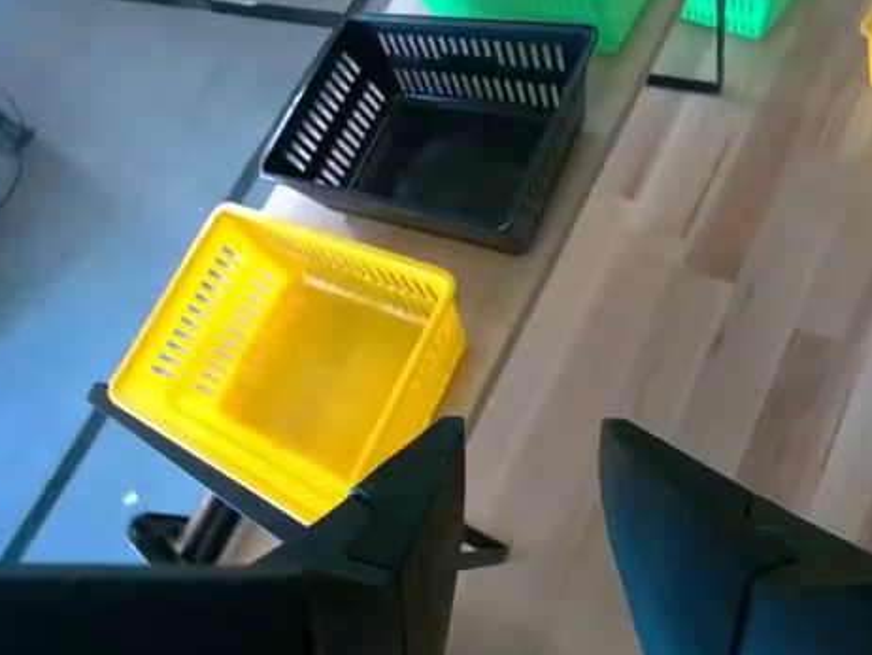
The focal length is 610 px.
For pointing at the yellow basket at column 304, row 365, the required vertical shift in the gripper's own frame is down.
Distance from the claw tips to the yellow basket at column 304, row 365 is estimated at 26.0 centimeters.
